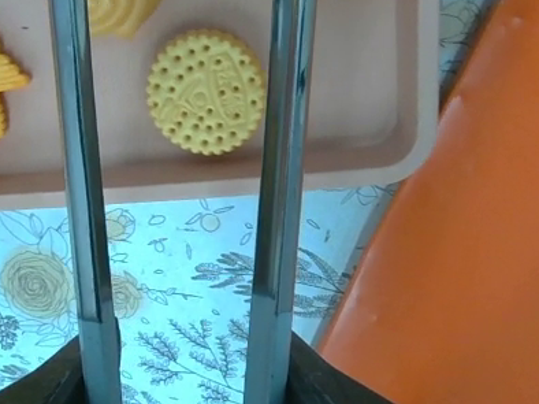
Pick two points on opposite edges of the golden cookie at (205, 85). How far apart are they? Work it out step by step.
Actual size ≈ 4.7 cm
Endpoints: (205, 30), (205, 154)
Size in the image = 154 - 30 = 124 px
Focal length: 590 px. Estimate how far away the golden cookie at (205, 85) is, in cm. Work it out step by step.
Depth = focal length * actual size / size in the image = 590 * 4.7 / 124 = 22.4 cm
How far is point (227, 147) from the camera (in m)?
0.238
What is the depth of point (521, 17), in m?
0.231
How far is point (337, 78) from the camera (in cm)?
23.5
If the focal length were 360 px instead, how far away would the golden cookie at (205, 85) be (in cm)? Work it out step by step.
Depth = focal length * actual size / size in the image = 360 * 4.7 / 124 = 13.6 cm
